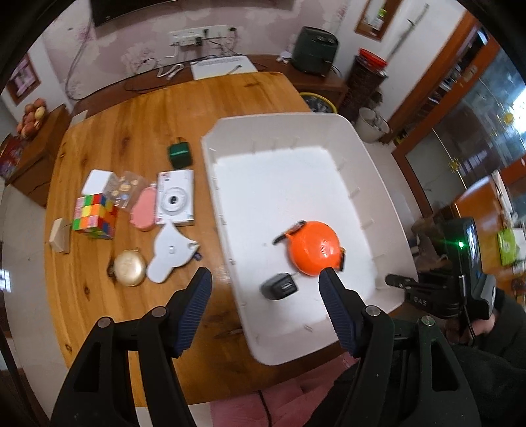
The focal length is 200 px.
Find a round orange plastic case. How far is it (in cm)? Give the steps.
Pixel: (312, 251)
Edges: (292, 226), (332, 268)
Apparent size = √((332 - 292)² + (268 - 226)²) = 58 px
Physical size ≈ 8.0 cm
Depth = focal length × physical size / apparent size = 200 × 8.0 / 58 = 27.6 cm
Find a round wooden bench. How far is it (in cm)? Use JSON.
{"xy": [131, 111], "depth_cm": 35.4}
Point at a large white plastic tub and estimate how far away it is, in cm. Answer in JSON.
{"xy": [296, 341], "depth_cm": 21.7}
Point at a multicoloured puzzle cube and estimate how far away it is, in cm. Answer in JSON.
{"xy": [93, 215], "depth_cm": 21.5}
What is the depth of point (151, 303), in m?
0.242
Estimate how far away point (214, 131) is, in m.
0.272
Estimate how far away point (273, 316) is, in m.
0.260
